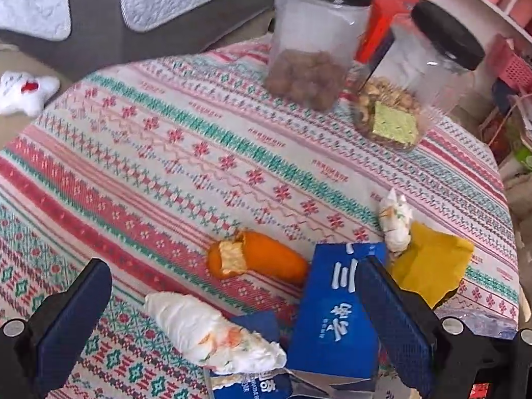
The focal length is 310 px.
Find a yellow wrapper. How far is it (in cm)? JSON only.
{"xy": [431, 264], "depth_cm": 22.5}
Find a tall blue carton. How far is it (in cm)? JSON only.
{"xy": [337, 327], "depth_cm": 17.4}
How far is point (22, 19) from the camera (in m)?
0.507
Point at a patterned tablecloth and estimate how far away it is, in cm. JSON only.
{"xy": [149, 155], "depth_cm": 27.9}
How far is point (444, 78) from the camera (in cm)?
24.8
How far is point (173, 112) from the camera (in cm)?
31.4
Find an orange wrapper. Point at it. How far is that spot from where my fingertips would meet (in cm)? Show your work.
Where the fingertips would meet: pixel (232, 258), depth ≈ 13.1 cm
Orange wrapper: pixel (255, 258), depth ≈ 23.0 cm
Forward = object depth - fingertip depth = 23.0 - 13.1 = 9.9 cm
Right of the fingertips ≈ 1.7 cm
Down from the fingertips ≈ 2.7 cm
Straight-line distance = sqrt(forward^2 + right^2 + down^2) = sqrt(9.9^2 + 1.7^2 + 2.7^2) = 10.4 cm
